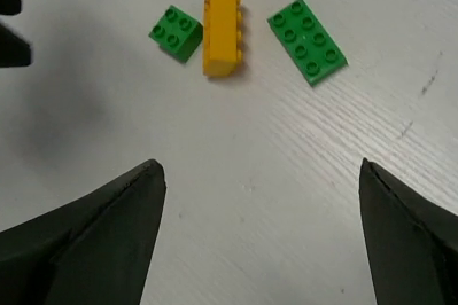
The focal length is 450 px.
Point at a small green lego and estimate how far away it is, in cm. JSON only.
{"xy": [296, 28], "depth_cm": 33.4}
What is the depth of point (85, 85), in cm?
38.2
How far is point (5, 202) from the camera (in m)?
0.371
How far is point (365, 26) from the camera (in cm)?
33.1
